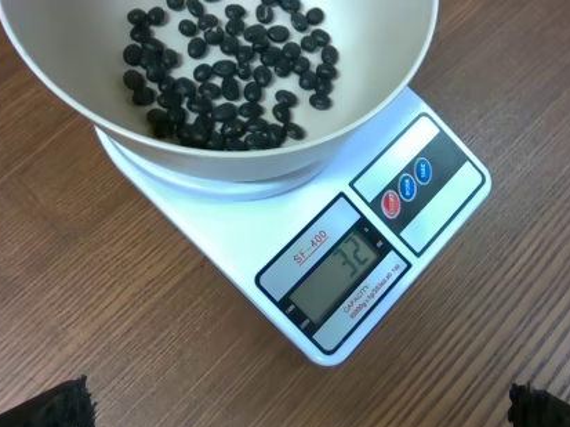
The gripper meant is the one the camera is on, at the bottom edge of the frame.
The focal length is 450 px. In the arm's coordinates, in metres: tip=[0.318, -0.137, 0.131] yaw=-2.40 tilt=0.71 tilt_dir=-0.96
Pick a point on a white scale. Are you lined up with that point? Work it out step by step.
White scale: at (325, 249)
Going straight down, the gripper lands at: (277, 382)
Offset right in the image ≈ 0.022 m
Offset up in the image ≈ 0.067 m
Image right, in the arm's axes = (cos(yaw), sin(yaw)) = (cos(-2.40), sin(-2.40)) = (-0.737, -0.675)
Image up, in the arm's axes = (-sin(yaw), cos(yaw)) = (0.675, -0.737)
Move = offset right · image right + offset up · image up = 0.022 · (-0.737, -0.675) + 0.067 · (0.675, -0.737) = (0.029, -0.064) m
New position = tip + move = (0.318, -0.137) + (0.029, -0.064) = (0.347, -0.201) m
Distance to move = √(0.029² + (-0.064)²) = 0.070 m
Lined up (within 0.02 m)? 0.070 ≥ 0.02, so no
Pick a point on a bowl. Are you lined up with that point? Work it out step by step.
Bowl: at (69, 33)
Going straight down, the gripper lands at: (277, 382)
Offset right in the image ≈ -0.098 m
Offset up in the image ≈ 0.146 m
Image right, in the arm's axes = (cos(yaw), sin(yaw)) = (cos(-2.40), sin(-2.40)) = (-0.737, -0.675)
Image up, in the arm's axes = (-sin(yaw), cos(yaw)) = (0.675, -0.737)
Move = offset right · image right + offset up · image up = -0.098 · (-0.737, -0.675) + 0.146 · (0.675, -0.737) = (0.171, -0.041) m
New position = tip + move = (0.318, -0.137) + (0.171, -0.041) = (0.489, -0.178) m
Distance to move = √(0.171² + (-0.041)²) = 0.176 m
Lined up (within 0.02 m)? 0.176 ≥ 0.02, so no
